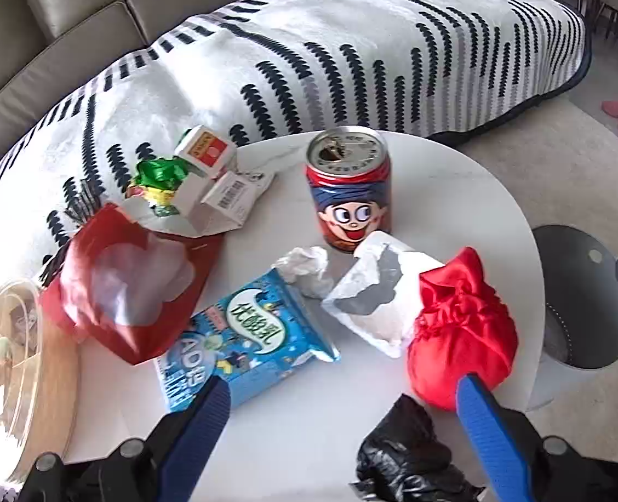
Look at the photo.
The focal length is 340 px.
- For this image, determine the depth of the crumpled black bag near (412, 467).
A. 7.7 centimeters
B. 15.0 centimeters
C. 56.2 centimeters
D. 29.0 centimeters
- B
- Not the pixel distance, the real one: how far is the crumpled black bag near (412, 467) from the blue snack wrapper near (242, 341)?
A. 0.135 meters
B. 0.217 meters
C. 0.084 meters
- A
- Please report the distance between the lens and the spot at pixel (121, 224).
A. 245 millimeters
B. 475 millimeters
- A
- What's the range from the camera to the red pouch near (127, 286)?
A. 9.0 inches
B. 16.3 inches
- A
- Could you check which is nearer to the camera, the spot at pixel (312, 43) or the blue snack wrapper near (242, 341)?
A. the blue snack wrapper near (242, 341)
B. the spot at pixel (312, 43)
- A
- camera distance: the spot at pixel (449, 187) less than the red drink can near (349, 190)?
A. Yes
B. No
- B
